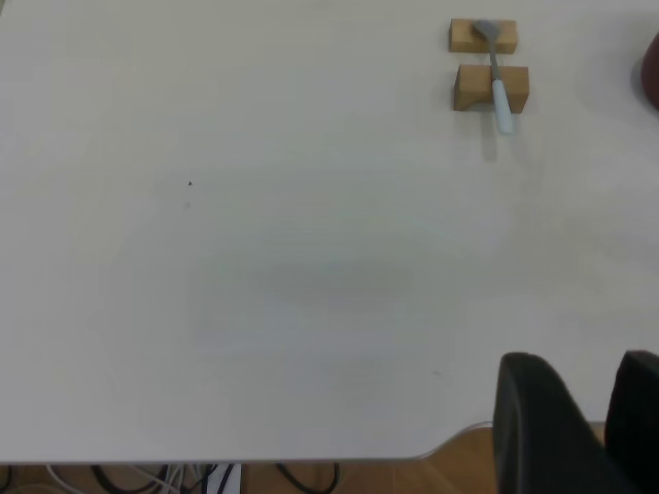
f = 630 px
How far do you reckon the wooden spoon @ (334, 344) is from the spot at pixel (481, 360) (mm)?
Not in this picture.

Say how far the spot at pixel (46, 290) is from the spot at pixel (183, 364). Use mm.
Around 135 mm.

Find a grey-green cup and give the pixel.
Grey-green cup not visible.

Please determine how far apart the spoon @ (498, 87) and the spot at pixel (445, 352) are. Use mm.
Around 229 mm.

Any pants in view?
No.

